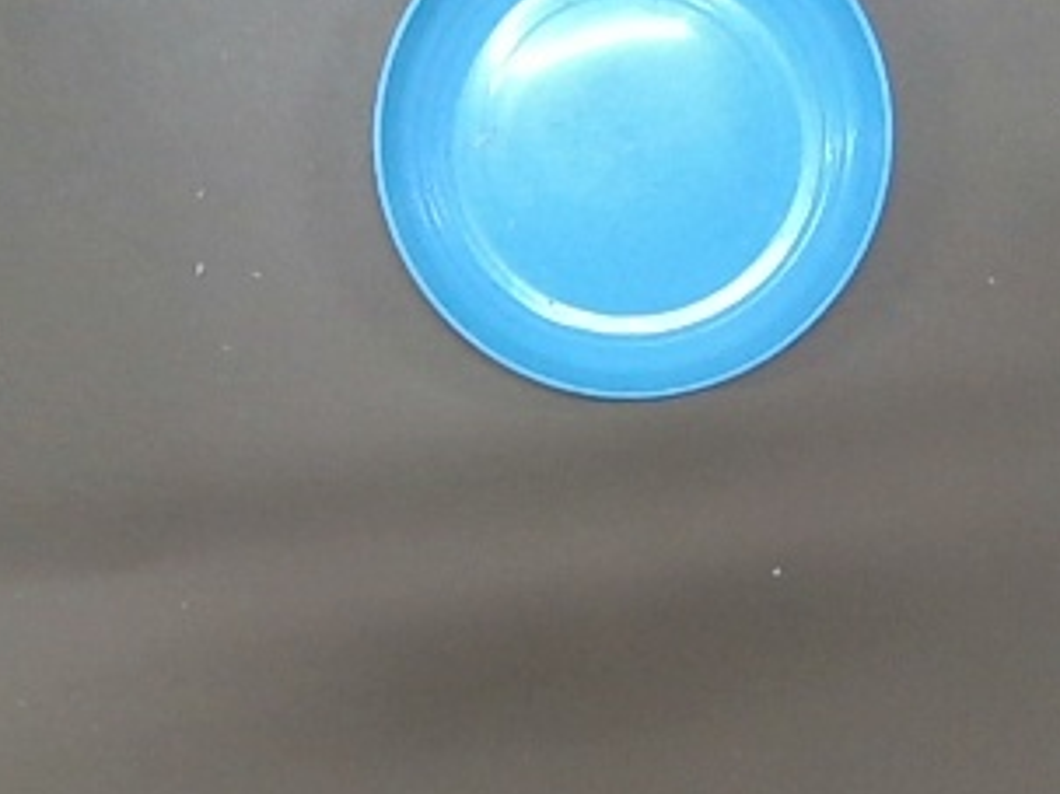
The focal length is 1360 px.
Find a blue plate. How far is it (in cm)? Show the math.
Position in the image: (638, 85)
Opposite edges: (376, 136), (890, 136)
Size in pixels = 890 - 376 = 514 px
True size ≈ 19.8 cm
Depth = focal length * true size / size in pixels = 1360 * 19.8 / 514 = 52.4 cm
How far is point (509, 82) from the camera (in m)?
0.529
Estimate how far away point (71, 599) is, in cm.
57.6
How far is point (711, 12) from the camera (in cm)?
52.4
